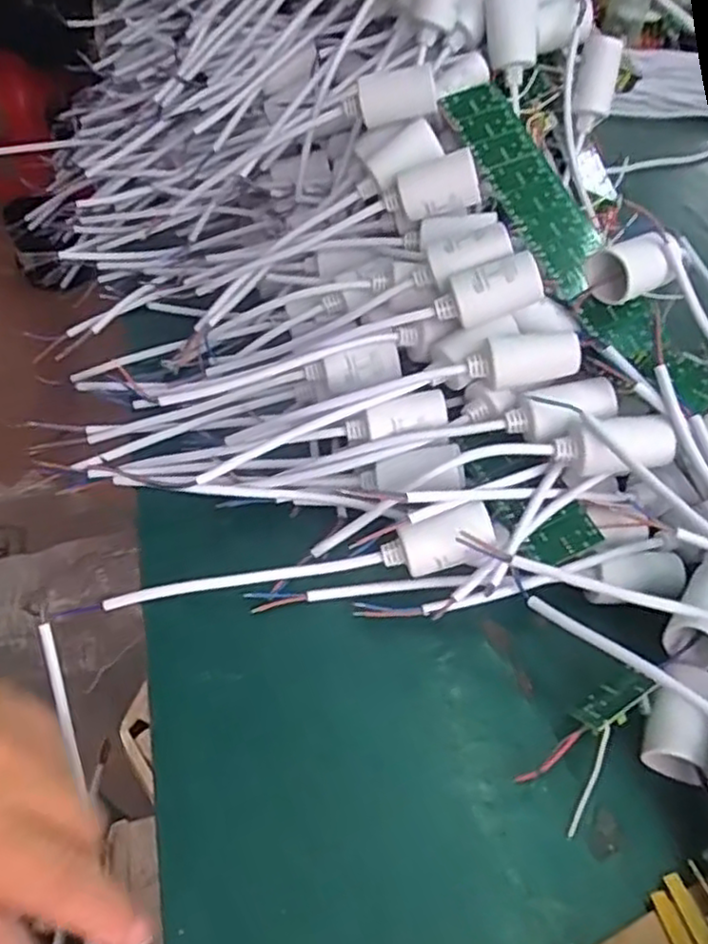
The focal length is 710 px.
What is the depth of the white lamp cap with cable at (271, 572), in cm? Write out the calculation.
Opposite edges: (58, 619), (483, 507)
Real size ≈ 21.1 cm
Apparent size = sqrt((483 - 58)^2 + (619 - 507)^2) = 440 px
Distance from the camera = focal length * real size / apparent size = 710 * 21.1 / 440 = 34.0 cm
